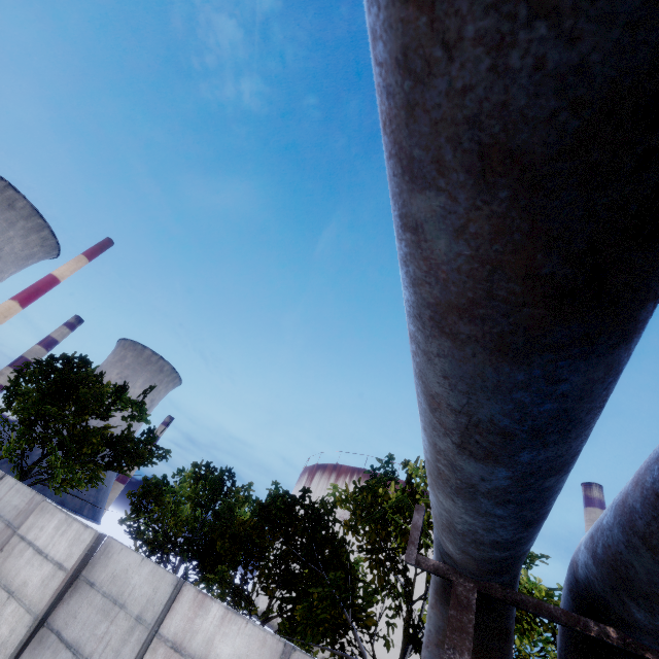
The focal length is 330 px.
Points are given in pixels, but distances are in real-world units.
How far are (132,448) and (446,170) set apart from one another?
65.1 ft

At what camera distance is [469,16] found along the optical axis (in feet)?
1.28

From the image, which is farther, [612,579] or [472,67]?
[612,579]

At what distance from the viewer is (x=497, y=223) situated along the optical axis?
0.53m

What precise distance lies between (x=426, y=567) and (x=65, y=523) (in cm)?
1115

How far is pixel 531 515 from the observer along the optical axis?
1301 millimetres

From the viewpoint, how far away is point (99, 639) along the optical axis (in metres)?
7.08

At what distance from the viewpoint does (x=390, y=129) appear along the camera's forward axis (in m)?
0.59

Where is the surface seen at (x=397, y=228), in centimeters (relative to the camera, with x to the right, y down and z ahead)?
(15, -23, 74)

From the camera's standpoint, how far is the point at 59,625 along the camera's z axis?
7.48 meters

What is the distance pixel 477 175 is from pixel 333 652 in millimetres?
11379

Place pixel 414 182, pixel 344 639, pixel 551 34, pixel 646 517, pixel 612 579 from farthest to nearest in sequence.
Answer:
pixel 344 639
pixel 612 579
pixel 646 517
pixel 414 182
pixel 551 34

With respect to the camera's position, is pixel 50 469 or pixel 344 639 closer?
pixel 50 469

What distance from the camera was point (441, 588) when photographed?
2.40m

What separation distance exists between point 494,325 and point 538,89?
40 centimetres

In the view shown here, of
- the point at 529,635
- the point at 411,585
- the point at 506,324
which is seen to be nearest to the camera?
the point at 506,324

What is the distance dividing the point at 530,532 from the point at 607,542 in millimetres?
503

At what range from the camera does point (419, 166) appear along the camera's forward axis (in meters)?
0.56

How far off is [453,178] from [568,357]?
0.45m

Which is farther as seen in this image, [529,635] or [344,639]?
[344,639]

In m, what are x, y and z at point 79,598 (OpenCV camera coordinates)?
(-5.90, 6.37, 7.79)

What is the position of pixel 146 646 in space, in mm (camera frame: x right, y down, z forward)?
(-3744, 6486, 6750)

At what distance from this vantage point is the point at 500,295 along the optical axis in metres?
0.62
